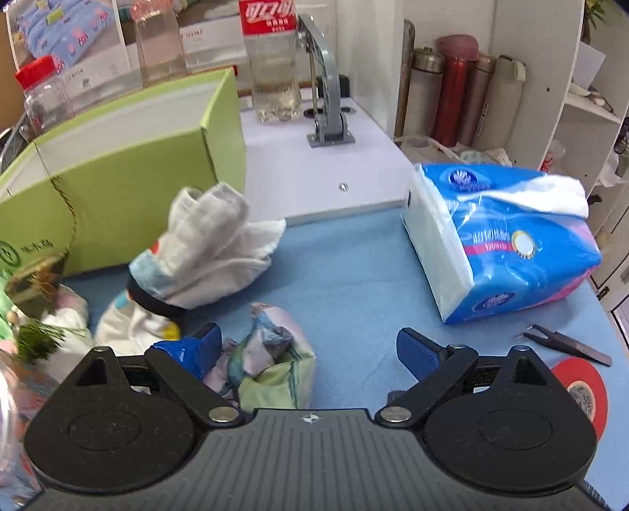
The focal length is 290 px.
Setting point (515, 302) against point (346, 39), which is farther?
point (346, 39)

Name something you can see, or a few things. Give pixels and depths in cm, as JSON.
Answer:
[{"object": "blue tissue pack", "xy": [499, 240], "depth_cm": 13.7}, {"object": "crumpled patterned cloth", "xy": [271, 358], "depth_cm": 12.8}, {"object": "green box", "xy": [130, 197], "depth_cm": 15.1}]

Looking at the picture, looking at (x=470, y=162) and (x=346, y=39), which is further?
(x=470, y=162)

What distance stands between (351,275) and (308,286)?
30mm

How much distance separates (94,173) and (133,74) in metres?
0.272

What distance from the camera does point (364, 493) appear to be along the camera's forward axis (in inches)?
1.39

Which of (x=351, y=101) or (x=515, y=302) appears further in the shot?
(x=351, y=101)

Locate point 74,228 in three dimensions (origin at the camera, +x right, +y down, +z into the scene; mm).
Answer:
(-169, -21, 159)

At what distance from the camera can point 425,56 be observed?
0.373 m

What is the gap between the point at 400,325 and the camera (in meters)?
0.172

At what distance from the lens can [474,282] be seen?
0.127 meters

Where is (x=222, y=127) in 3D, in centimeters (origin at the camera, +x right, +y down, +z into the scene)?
(-5.9, -8.6, 17.4)

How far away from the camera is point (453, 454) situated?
40 mm

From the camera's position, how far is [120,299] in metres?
0.153

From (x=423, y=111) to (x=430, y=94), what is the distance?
3.7 centimetres

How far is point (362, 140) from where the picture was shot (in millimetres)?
293

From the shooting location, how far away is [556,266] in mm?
130

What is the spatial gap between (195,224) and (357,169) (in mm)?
166
